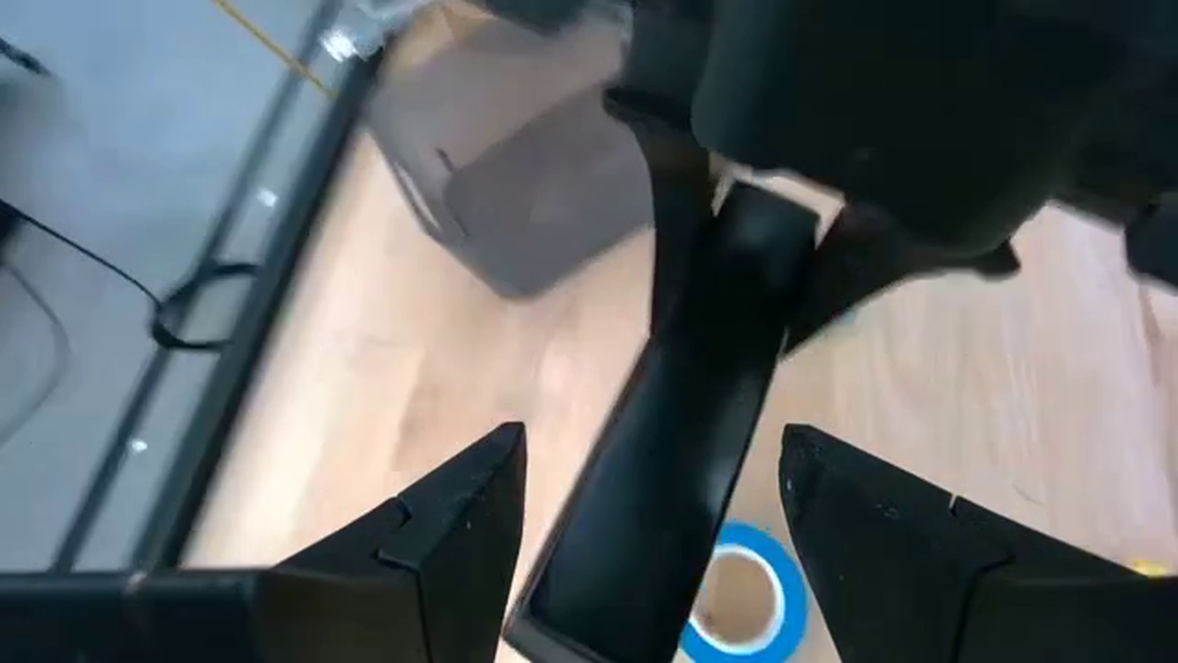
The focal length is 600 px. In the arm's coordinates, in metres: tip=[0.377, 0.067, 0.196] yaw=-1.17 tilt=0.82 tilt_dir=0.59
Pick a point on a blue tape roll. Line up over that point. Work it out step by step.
Blue tape roll: pixel (746, 542)
Where the gripper would land: (657, 462)
Gap right in the image ≈ 0.022 m
Gap up in the image ≈ 0.004 m
Image right, in the arm's axes = (cos(yaw), sin(yaw)) = (cos(-1.17), sin(-1.17)) = (0.390, -0.921)
Image up, in the arm's axes = (-sin(yaw), cos(yaw)) = (0.921, 0.390)
Move = gap right × image right + gap up × image up = 0.022 × (0.390, -0.921) + 0.004 × (0.921, 0.390) = (0.012, -0.019) m
Target = tip + move = (0.377, 0.067) + (0.012, -0.019) = (0.389, 0.048) m
Length of the move = √(0.012² + (-0.019)²) = 0.022 m
Lined up already (within 0.02 m)? 0.022 ≥ 0.02, so no
